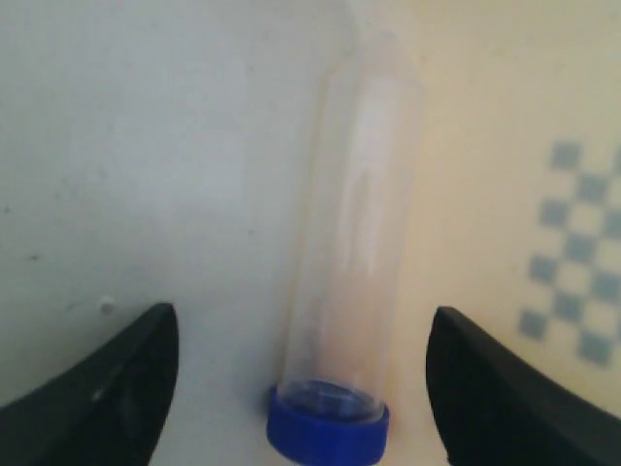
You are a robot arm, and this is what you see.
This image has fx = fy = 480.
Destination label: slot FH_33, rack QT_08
### i need the depth for the blue cap at pixel column 329, row 433
In millimeters, please.
I'd say 114 mm.

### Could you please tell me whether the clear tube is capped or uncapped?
The tube is capped at its lower end.

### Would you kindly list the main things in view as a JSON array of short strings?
["clear tube with a blue cap", "two dark gripper fingers", "grey checkered pattern", "pale surface"]

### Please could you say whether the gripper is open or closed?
It is open.

### Where is the blue cap at pixel column 329, row 433 left-right relative to the gripper fingers, and how far in millimeters?
For the blue cap at pixel column 329, row 433: 5 mm right.

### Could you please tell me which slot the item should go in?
Slot FH_33

